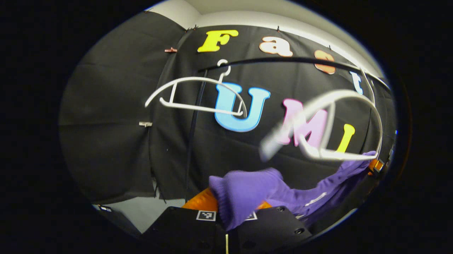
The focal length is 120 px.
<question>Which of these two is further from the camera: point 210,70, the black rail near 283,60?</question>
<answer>Of point 210,70 and the black rail near 283,60, the one sitting further away is point 210,70.</answer>
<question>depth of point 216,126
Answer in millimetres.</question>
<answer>Measured from the camera, point 216,126 is 670 millimetres away.</answer>
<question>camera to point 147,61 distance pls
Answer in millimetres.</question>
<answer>The estimated depth of point 147,61 from the camera is 539 millimetres.</answer>
